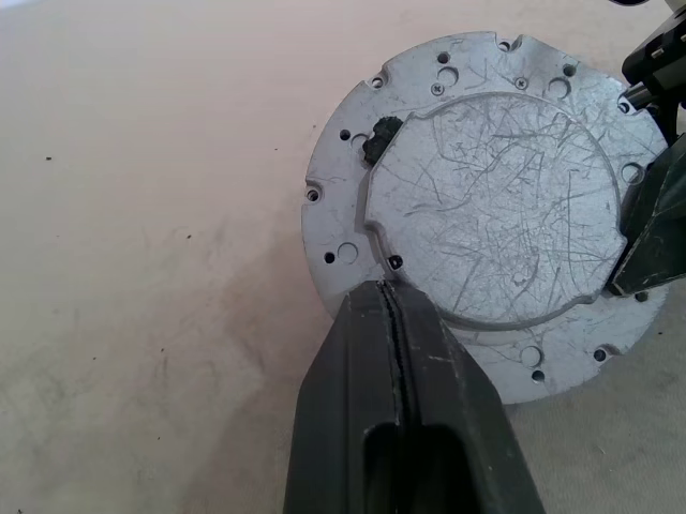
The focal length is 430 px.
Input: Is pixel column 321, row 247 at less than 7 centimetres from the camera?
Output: No
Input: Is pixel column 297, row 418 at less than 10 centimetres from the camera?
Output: Yes
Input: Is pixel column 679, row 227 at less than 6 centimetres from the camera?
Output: No
